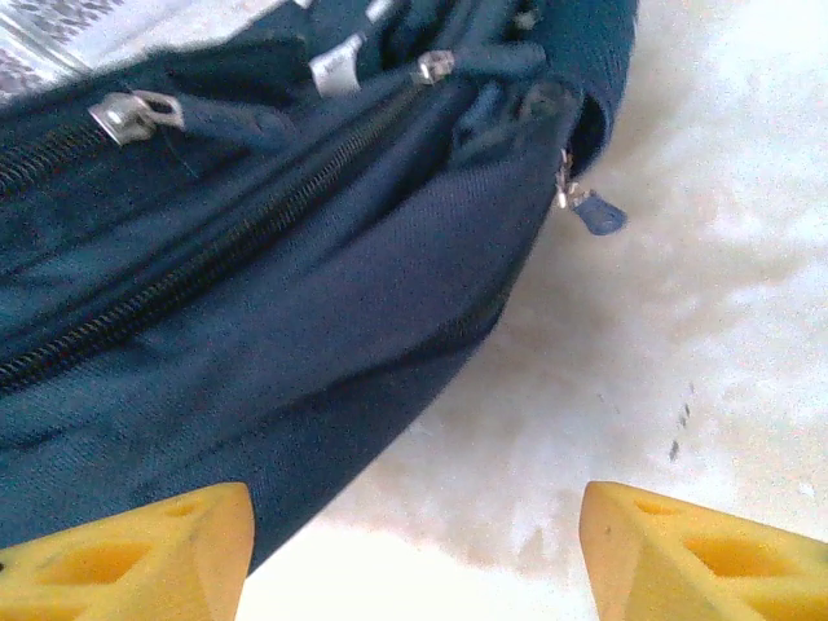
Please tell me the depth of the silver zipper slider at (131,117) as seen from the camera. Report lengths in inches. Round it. Around 6 in.
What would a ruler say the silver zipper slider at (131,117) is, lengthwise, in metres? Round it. 0.02 m end to end.
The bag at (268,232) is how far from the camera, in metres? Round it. About 0.15 m.
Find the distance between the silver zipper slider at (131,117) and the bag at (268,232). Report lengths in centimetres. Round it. It's about 5 cm.
